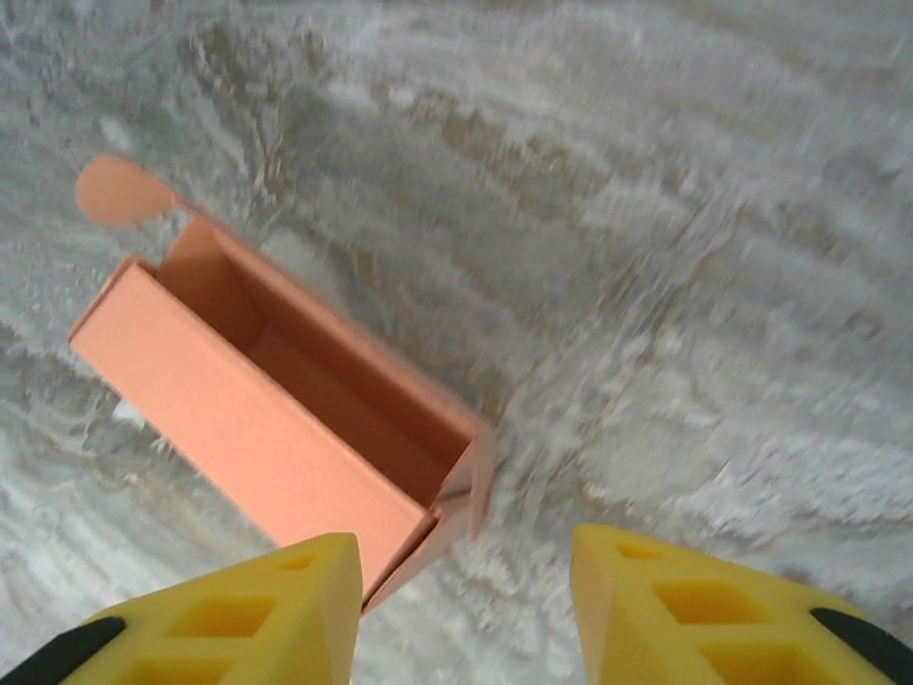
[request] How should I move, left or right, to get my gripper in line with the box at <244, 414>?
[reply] Left.
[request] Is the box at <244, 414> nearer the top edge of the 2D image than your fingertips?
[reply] Yes.
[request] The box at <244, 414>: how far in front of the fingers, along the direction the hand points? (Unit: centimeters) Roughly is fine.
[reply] Estimated 9 centimeters.
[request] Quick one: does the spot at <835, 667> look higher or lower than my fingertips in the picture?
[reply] In the picture, the spot at <835, 667> appears lower than the fingertips.
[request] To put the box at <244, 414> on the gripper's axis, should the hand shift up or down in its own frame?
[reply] It's down.
